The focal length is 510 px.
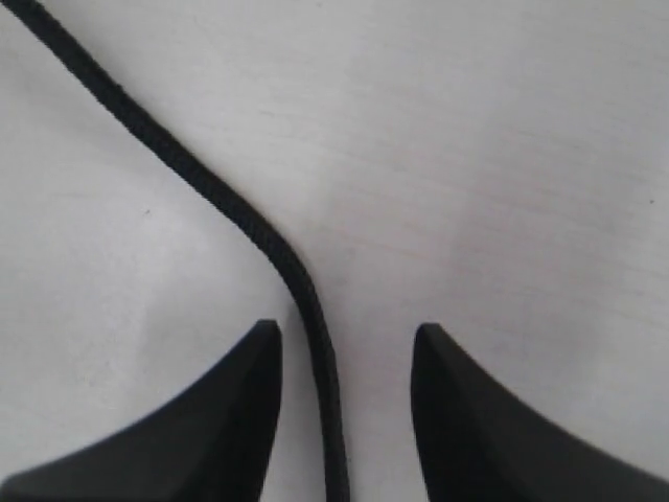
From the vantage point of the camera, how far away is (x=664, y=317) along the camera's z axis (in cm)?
14.5

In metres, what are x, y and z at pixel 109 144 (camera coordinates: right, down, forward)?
(-0.060, -0.023, 0.139)

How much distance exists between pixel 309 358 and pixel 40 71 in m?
0.105

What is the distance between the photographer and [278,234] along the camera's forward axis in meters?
0.140

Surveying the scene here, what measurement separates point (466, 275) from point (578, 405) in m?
0.048

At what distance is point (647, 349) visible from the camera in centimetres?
14.5

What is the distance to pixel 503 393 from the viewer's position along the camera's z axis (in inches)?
3.39

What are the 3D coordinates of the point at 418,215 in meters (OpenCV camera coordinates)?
(0.024, -0.004, 0.142)

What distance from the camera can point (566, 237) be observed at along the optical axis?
0.144m

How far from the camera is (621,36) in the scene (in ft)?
0.467

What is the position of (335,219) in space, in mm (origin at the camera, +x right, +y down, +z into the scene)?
(0, -3, 142)

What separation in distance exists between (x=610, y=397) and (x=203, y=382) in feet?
0.386

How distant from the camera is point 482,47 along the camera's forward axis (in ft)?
0.463

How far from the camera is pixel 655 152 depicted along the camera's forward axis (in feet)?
0.471

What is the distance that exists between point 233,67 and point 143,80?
2.4 cm

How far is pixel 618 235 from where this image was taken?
14.4 cm

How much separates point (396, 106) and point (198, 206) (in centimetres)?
6.1

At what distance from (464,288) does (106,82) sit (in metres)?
0.111
